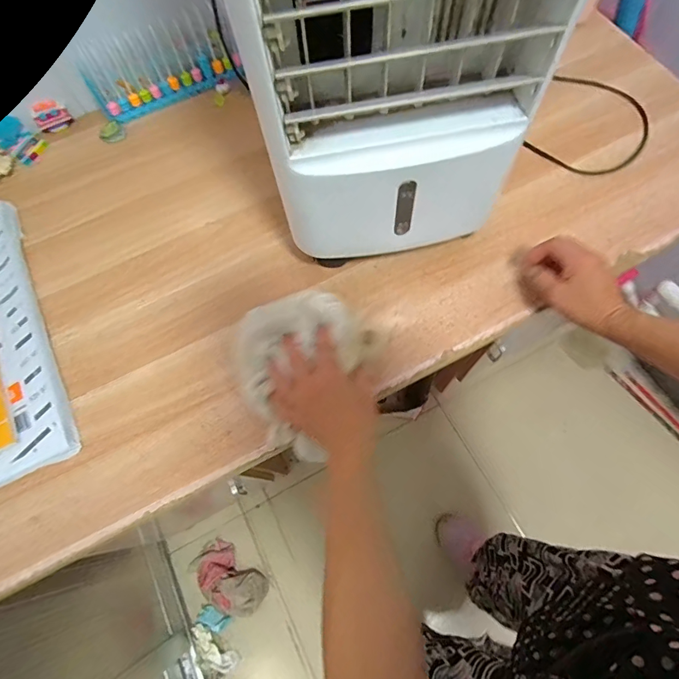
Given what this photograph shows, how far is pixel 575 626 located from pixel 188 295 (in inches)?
20.09

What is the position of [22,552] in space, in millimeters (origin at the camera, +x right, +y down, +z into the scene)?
(-326, 219, 423)

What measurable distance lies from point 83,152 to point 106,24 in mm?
172

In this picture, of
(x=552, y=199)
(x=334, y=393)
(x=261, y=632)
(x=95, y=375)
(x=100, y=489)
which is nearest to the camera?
(x=334, y=393)

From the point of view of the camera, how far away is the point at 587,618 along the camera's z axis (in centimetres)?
32.7

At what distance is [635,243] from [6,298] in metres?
0.799

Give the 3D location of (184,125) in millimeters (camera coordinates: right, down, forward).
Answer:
(-232, -321, 618)

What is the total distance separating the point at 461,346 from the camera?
1.575 ft

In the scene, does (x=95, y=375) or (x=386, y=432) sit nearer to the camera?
(x=95, y=375)

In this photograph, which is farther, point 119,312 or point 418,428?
point 418,428

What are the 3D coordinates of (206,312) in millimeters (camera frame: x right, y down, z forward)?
(-165, -33, 509)

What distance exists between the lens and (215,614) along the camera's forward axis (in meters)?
0.995

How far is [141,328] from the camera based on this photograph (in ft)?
1.676

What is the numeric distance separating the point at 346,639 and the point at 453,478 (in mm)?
859

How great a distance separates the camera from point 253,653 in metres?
0.974

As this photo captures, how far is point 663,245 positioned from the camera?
0.515 metres

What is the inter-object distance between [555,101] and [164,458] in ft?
2.390

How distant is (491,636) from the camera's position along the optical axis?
957mm

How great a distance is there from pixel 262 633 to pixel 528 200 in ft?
3.533

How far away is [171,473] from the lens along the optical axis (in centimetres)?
44.6

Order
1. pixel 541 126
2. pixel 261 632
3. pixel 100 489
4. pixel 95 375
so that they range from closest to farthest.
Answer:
1. pixel 100 489
2. pixel 95 375
3. pixel 541 126
4. pixel 261 632

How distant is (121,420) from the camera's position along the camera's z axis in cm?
47.0

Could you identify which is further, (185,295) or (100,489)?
(185,295)
